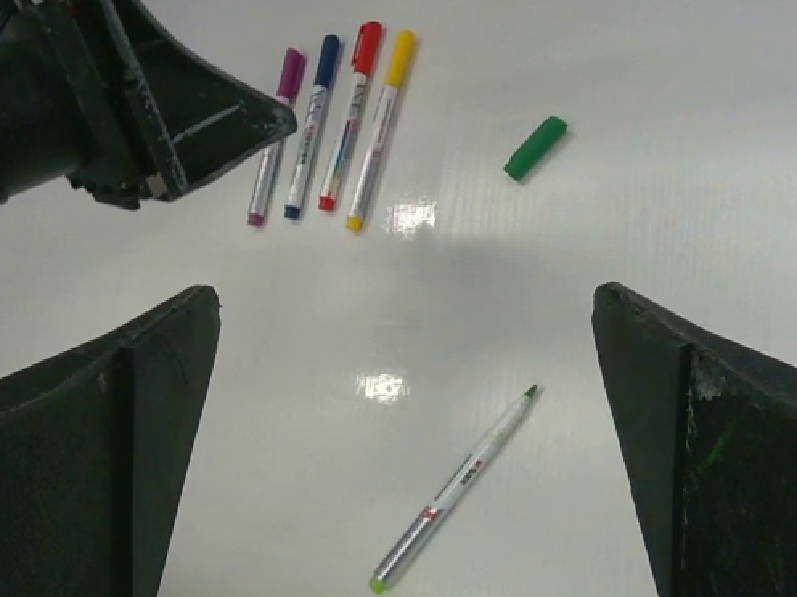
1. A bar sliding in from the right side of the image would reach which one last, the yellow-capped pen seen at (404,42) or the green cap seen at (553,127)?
the yellow-capped pen
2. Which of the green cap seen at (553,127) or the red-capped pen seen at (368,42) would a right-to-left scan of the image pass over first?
the green cap
